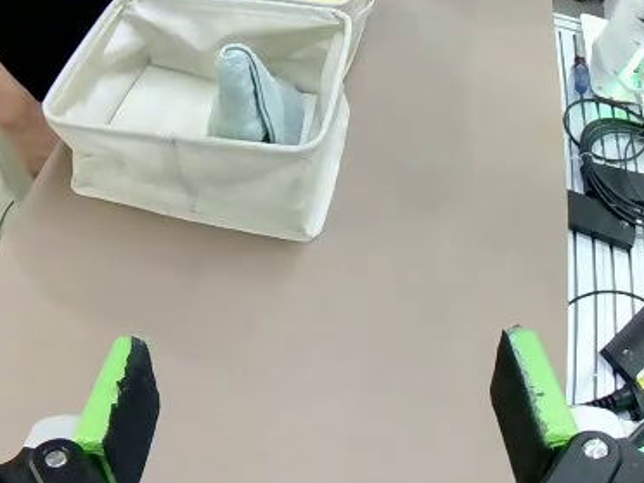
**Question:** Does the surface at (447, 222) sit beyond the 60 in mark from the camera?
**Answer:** no

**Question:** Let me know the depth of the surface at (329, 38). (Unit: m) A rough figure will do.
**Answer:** 0.67 m

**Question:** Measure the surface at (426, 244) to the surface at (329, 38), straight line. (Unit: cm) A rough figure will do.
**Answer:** 25 cm

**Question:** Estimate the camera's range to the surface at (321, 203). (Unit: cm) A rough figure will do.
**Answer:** 65 cm

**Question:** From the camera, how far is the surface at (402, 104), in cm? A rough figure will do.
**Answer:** 75 cm

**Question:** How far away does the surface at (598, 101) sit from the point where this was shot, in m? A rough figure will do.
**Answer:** 1.00 m

